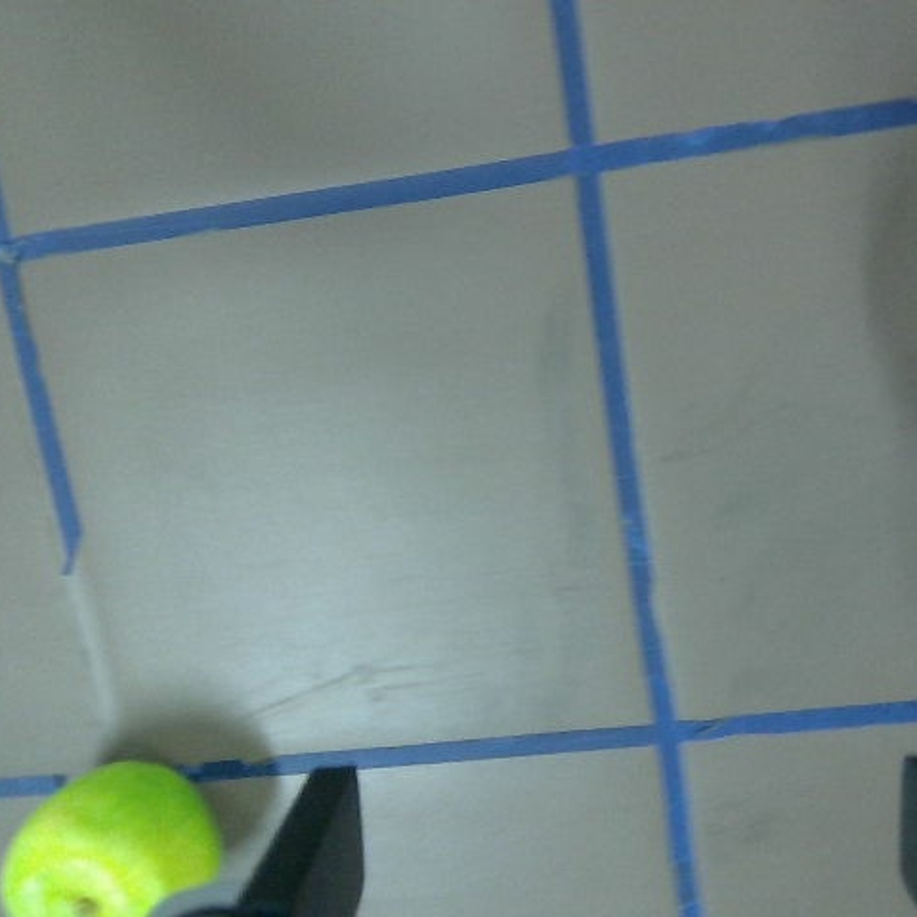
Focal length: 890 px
In the wrist camera's image, what's the vertical gap between the apple at (125,839) and the gripper's pointing direction? Tell me briefly.
11.5 cm down relative to the gripper axis.
In order to align with the apple at (125,839), should the arm translate left or right? Tell me briefly.
That's left.
Determine if the end effector, advanced 9 cm along its pointing direction, would still be short of the apple at (125,839). Write 1 for yes and 0 for no.
1
